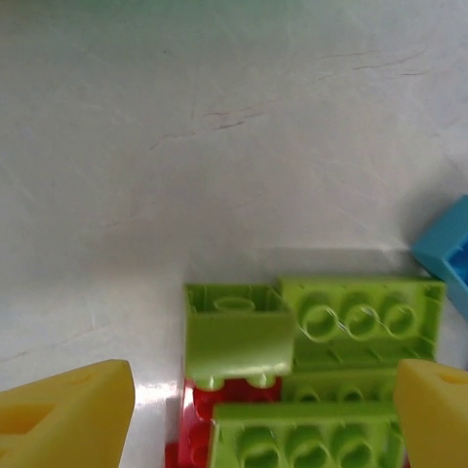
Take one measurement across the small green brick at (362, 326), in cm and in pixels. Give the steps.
Real size ≈ 3.2 cm
Opposite edges: (362, 279), (363, 367)
Apparent size = √((363 - 362)² + (367 - 279)²) = 88 px
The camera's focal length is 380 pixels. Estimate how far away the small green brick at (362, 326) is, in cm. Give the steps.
Depth = focal length × real size / apparent size = 380 × 3.2 / 88 = 13.8 cm
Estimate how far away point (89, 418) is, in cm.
7.1
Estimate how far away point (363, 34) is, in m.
0.135
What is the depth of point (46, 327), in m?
0.125
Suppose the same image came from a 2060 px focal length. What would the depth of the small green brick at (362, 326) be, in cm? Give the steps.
Depth = focal length × real size / apparent size = 2060 × 3.2 / 88 = 74.9 cm
